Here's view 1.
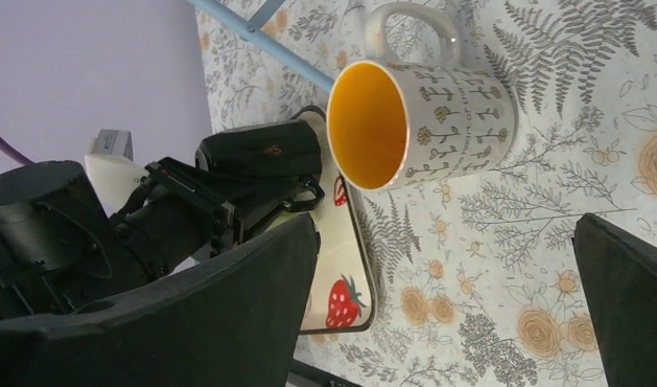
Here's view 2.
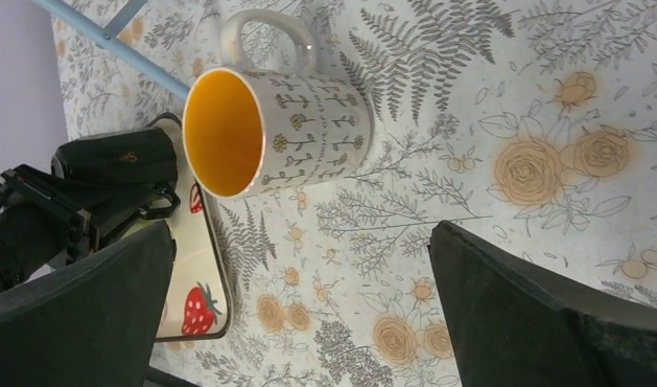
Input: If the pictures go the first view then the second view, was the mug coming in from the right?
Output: yes
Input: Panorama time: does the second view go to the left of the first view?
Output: no
